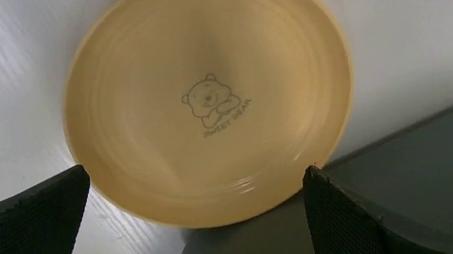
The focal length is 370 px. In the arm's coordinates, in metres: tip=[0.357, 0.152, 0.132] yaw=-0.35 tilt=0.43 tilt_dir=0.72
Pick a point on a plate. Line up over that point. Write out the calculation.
Plate: at (209, 90)
Spot straight below the gripper: (162, 70)
Error right in the picture ≈ 0.032 m
Error up in the picture ≈ -0.016 m
Picture right, in the arm's axes = (cos(yaw), sin(yaw)) = (cos(-0.35), sin(-0.35)) = (0.939, -0.343)
Picture up, in the arm's axes = (-sin(yaw), cos(yaw)) = (0.343, 0.939)
Move = error right × picture right + error up × picture up = 0.032 × (0.939, -0.343) + (-0.016) × (0.343, 0.939) = (0.025, -0.026) m
New position = tip + move = (0.357, 0.152) + (0.025, -0.026) = (0.382, 0.126) m
Length of the move = √(0.025² + (-0.026)²) = 0.036 m
Already lined up (within 0.02 m)? 0.036 ≥ 0.02, so no
